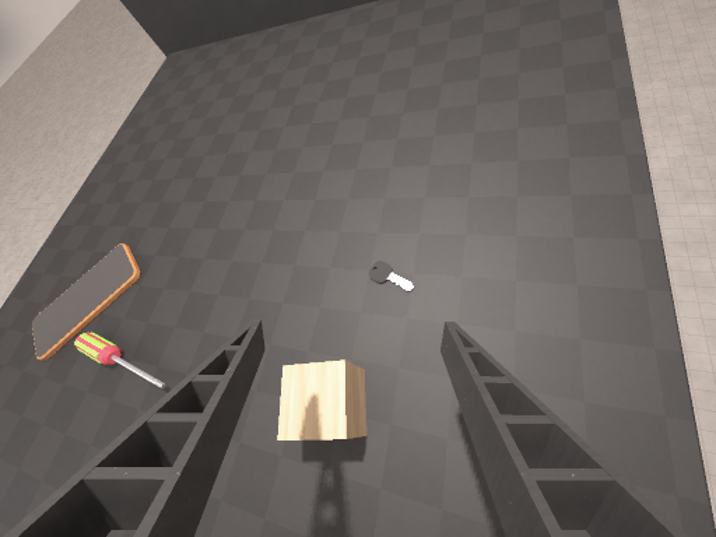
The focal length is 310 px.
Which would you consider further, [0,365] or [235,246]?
[0,365]

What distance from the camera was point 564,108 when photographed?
0.294 metres

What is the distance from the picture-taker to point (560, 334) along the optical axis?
0.710ft

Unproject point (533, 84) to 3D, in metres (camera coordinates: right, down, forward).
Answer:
(0.179, -0.188, 0.317)

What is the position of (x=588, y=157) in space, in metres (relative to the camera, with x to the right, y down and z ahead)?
(0.197, -0.095, 0.266)

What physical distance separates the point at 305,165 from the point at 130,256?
24.5 cm

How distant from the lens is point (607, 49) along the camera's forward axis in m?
0.308

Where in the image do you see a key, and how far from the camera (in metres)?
(389, 274), 0.272 metres

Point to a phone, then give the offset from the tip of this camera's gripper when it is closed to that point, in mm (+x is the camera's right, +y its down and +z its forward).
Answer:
(84, 301), offset (-326, 8, 226)

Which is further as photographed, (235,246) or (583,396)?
(235,246)

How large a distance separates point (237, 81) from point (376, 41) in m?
0.234

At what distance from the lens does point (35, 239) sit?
166.2 cm

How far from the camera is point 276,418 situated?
0.825ft

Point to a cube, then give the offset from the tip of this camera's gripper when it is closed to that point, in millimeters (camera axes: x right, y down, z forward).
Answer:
(322, 402), offset (-21, 54, 52)

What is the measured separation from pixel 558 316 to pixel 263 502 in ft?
0.831

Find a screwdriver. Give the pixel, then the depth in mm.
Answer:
[109,354], 315 mm

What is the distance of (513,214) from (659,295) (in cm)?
11.0

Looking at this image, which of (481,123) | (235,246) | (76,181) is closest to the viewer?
(481,123)

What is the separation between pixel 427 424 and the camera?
0.218 metres

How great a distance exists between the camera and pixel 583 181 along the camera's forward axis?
258 mm

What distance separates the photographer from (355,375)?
0.734ft
